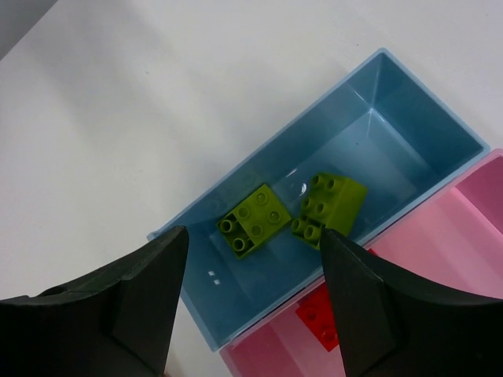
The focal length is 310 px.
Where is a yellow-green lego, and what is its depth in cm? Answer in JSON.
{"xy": [261, 215], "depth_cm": 21.4}
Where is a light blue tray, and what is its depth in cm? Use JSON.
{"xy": [380, 129], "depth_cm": 21.9}
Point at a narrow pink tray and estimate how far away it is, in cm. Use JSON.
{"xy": [448, 241], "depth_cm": 19.8}
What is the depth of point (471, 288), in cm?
19.1
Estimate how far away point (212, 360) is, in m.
0.230
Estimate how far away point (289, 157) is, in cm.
20.6
